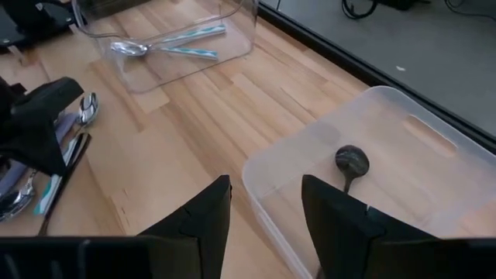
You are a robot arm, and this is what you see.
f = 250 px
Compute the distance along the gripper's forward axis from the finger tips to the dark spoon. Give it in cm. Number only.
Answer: 17.1
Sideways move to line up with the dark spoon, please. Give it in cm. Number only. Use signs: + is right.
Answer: +11.3
